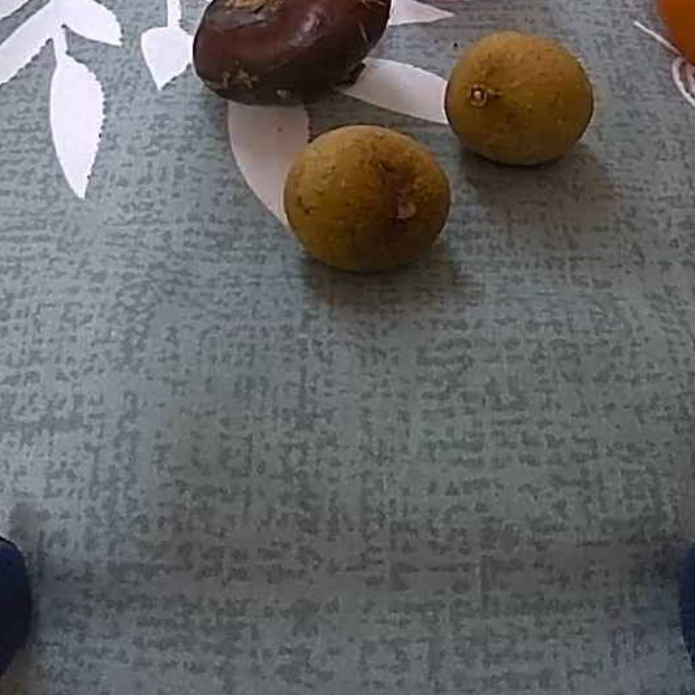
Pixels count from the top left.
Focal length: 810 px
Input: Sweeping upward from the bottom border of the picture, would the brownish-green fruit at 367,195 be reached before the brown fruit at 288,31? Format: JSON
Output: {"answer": "yes"}
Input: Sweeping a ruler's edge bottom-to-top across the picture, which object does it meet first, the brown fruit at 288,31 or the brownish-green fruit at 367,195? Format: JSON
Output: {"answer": "the brownish-green fruit"}
